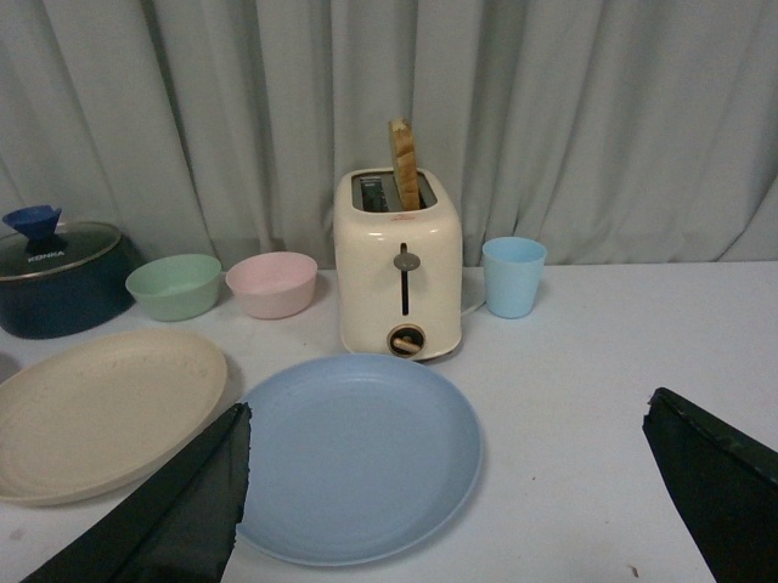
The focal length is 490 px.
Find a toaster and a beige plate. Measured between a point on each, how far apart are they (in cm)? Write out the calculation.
Toaster: pixel (398, 255), depth ≈ 45.4 cm
Beige plate: pixel (92, 418), depth ≈ 46.5 cm
Difference in the image plane ≈ 33.4 cm
Depth difference = 46.5 - 45.4 = 1.1 cm
Straight-line distance = √(difference in the image plane² + depth difference²) = √(33.4² + 1.1²) = 33.4 cm
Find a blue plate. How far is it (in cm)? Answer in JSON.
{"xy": [366, 454], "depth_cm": 41.8}
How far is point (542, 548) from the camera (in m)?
0.347
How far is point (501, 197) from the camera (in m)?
0.646
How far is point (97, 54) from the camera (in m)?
0.549
